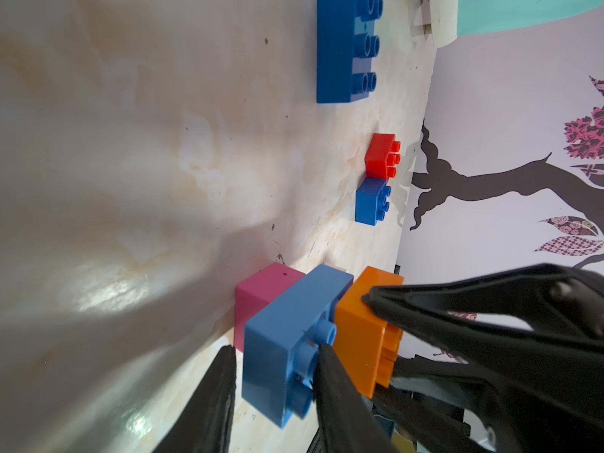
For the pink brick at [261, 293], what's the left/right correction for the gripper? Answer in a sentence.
Taken left-right from the claw, the pink brick at [261, 293] is located 5 mm to the left.
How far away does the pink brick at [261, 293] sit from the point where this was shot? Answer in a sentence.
The pink brick at [261, 293] appears at a camera distance of 107 mm.
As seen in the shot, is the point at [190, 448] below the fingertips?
Yes.
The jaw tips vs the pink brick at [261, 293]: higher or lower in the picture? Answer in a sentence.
In the picture, the jaw tips appear lower than the pink brick at [261, 293].
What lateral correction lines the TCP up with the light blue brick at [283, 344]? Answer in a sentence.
The left-right offset of the light blue brick at [283, 344] with respect to the end effector is 4 mm to the right.
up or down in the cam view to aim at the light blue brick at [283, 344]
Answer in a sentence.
In the wrist camera image, pointing straight at the light blue brick at [283, 344] requires the gripper to move up.
